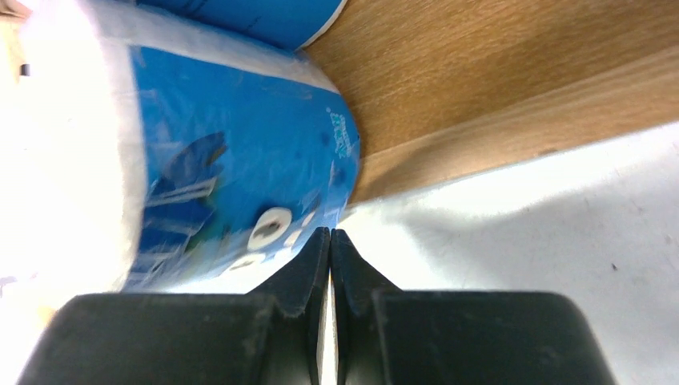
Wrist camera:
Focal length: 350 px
Of point 547,115 and point 379,247, nearest the camera position is point 547,115.
The estimated depth of point 644,44 from the camera is four inches.
The camera is separated from point 411,176 by six inches.
The distance separating point 379,247 and point 648,59 is roughly five inches.
Point 411,176 and point 284,144 sit about two inches from each other.
The camera depth at point 284,144 is five inches.
Seen from the camera, point 648,59 lies at a depth of four inches.
In this image, the depth of point 298,167 is roughly five inches.
